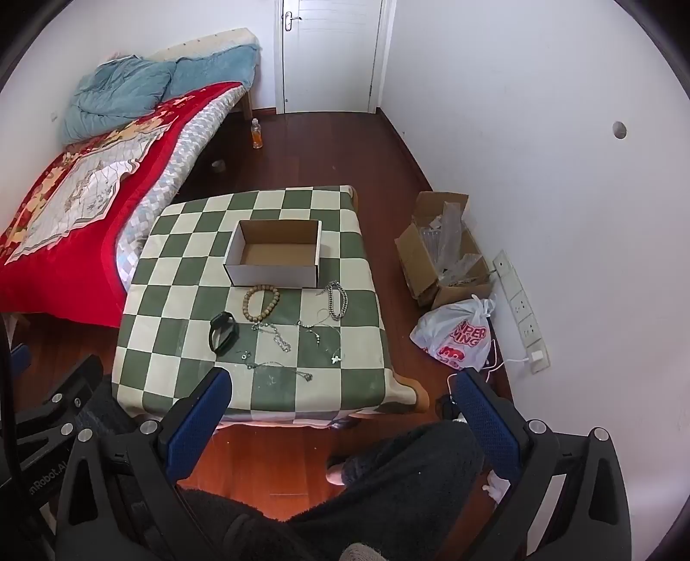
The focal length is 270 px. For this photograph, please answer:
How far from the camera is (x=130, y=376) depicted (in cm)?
37.4

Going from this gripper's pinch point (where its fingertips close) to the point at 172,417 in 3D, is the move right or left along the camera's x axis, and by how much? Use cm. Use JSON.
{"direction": "left", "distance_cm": 5.7}

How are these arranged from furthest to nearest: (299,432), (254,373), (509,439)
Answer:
(299,432)
(254,373)
(509,439)

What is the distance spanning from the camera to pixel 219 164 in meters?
1.389

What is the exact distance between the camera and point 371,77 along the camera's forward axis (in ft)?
5.666

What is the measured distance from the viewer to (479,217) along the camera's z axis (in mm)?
915

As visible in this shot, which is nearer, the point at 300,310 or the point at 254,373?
the point at 254,373

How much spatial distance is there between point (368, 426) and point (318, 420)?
40.3 cm

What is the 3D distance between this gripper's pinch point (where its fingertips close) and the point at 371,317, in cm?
36.0

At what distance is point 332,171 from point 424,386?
124.9 cm

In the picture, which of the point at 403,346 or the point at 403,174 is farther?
the point at 403,174

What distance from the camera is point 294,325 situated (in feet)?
1.530

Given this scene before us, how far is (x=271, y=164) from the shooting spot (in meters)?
1.465

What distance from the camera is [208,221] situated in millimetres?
593

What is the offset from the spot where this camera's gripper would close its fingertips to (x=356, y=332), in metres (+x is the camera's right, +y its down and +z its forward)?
(0.023, 0.031, 0.339)

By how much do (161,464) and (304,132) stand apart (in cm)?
213.5

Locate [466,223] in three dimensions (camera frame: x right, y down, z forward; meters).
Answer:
(0.520, -0.297, 1.011)

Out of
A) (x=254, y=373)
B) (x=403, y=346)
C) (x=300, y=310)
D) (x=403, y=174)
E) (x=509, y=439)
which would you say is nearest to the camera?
(x=509, y=439)

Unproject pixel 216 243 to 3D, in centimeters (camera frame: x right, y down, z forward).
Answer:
(-29.1, -11.6, 55.7)

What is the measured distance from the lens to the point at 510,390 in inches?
29.82

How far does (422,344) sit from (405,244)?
38.9 centimetres

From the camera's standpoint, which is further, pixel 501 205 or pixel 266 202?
pixel 501 205

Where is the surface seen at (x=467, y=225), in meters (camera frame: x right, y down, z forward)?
(0.524, -0.289, 1.011)

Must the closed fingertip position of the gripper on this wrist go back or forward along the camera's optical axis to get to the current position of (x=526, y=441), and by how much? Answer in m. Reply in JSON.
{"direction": "back", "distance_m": 0.072}

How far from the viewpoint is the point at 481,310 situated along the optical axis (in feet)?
2.333

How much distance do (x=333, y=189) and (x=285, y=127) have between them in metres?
1.581

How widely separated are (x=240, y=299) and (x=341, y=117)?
2.139m
